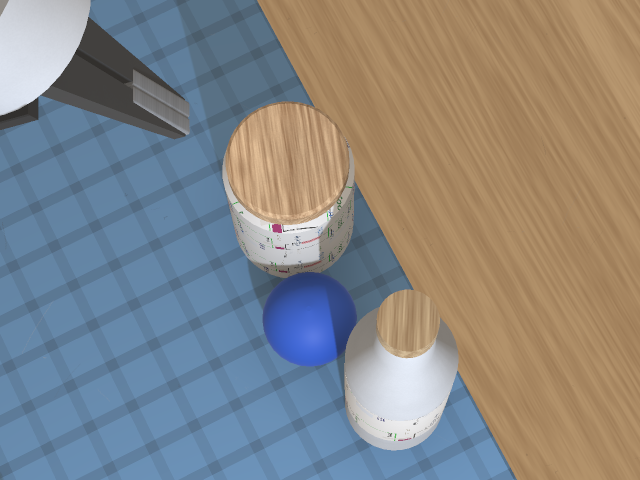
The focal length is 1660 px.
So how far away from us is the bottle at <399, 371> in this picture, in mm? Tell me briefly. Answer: 831 mm from the camera.
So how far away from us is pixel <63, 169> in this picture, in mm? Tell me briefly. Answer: 1053 mm from the camera.
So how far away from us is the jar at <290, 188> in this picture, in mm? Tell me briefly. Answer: 910 mm from the camera.
